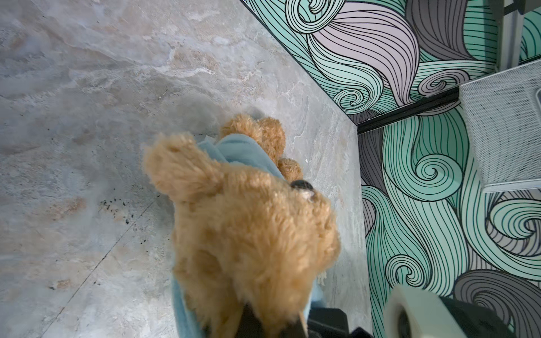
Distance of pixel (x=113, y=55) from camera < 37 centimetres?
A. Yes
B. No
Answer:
A. Yes
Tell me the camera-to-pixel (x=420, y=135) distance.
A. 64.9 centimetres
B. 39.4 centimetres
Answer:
A. 64.9 centimetres
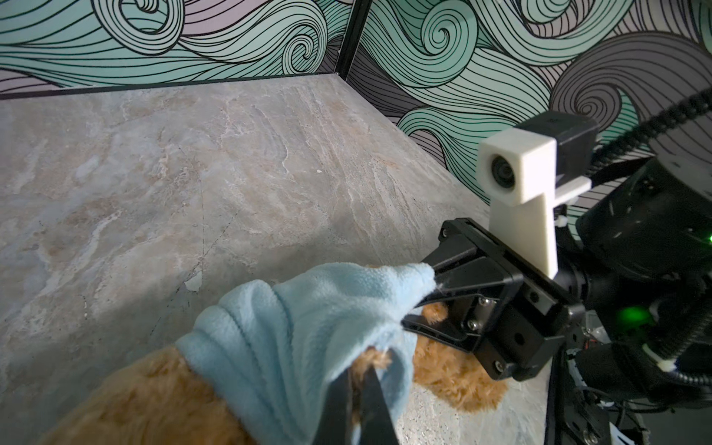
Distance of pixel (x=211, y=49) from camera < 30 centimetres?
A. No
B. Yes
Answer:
A. No
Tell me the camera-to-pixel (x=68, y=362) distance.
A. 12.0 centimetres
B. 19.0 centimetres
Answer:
B. 19.0 centimetres
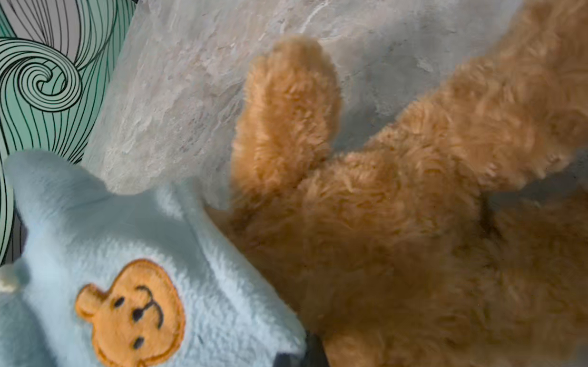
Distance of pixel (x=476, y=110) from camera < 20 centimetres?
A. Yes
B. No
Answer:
A. Yes
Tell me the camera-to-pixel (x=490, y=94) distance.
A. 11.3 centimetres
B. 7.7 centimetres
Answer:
A. 11.3 centimetres
